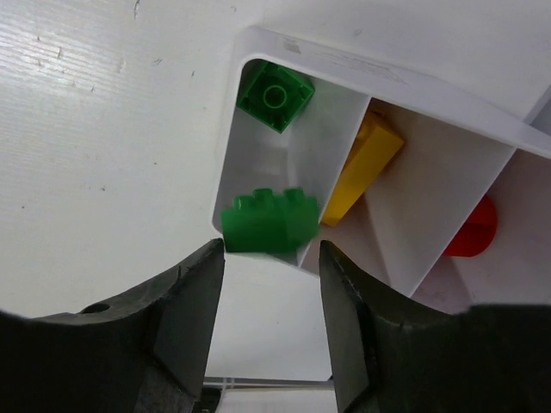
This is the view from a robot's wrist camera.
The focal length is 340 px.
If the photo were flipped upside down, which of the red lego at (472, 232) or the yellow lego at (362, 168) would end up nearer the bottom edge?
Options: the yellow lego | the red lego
the yellow lego
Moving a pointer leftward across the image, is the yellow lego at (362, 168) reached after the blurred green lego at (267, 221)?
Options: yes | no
no
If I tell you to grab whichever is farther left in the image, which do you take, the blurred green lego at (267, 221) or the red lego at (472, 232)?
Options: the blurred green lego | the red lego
the blurred green lego
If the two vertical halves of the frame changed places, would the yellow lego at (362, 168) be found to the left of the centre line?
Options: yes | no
yes
